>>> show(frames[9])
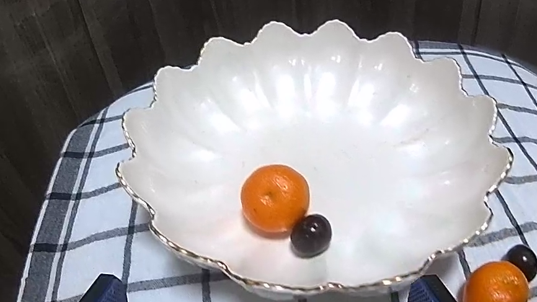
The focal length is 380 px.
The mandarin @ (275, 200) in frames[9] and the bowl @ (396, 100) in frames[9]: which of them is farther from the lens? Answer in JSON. {"estimate": "bowl"}
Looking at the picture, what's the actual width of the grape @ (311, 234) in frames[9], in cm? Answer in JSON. {"estimate_cm": 2.7}
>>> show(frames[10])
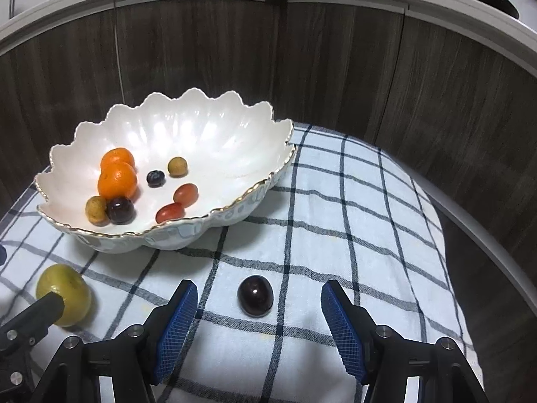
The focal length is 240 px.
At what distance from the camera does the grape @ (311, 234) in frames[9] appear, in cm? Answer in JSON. {"estimate_cm": 23.8}
